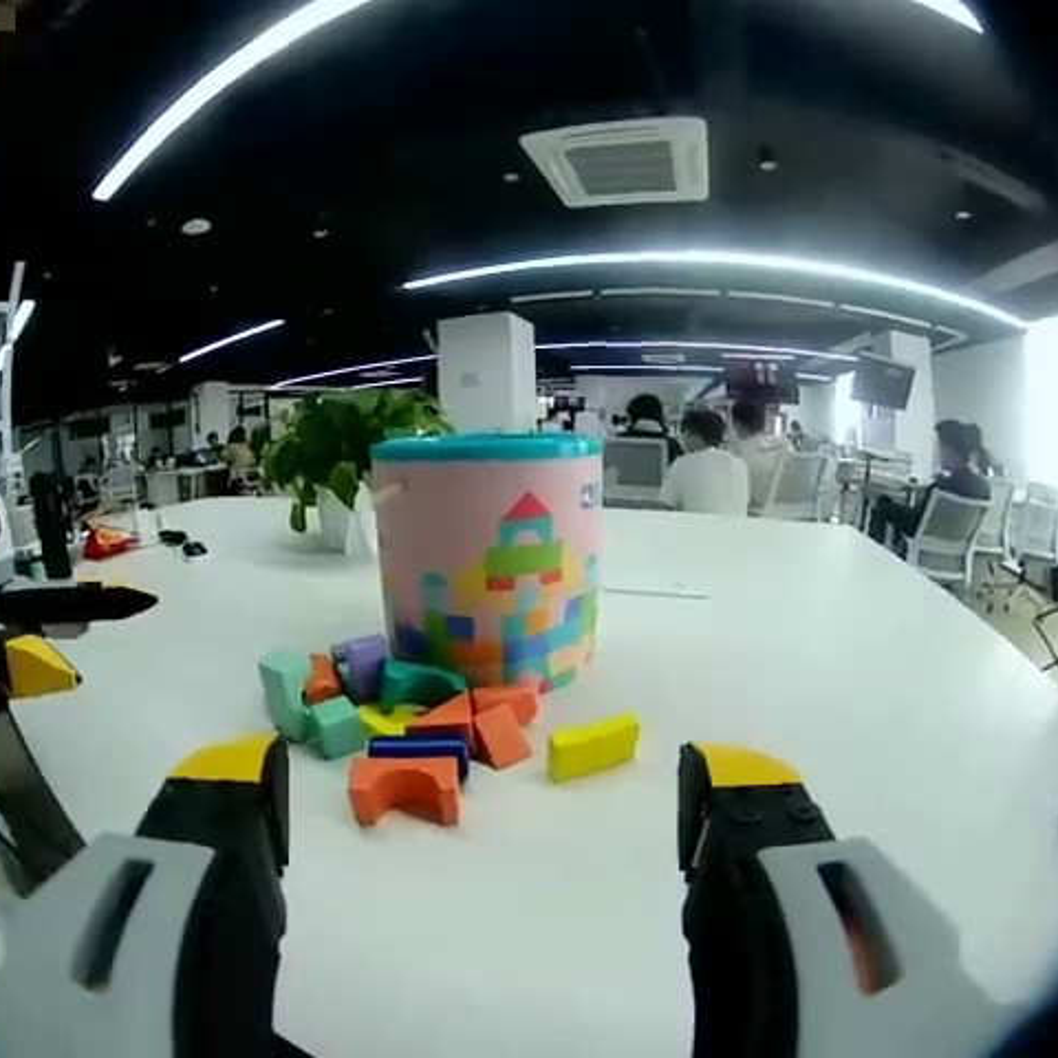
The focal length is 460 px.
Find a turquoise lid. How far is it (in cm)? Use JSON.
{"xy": [457, 446], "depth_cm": 30.8}
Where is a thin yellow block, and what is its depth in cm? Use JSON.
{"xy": [594, 748], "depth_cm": 25.5}
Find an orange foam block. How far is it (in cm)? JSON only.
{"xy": [320, 688], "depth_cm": 32.8}
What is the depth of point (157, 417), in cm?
523.8
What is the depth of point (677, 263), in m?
3.669
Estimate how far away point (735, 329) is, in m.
4.751
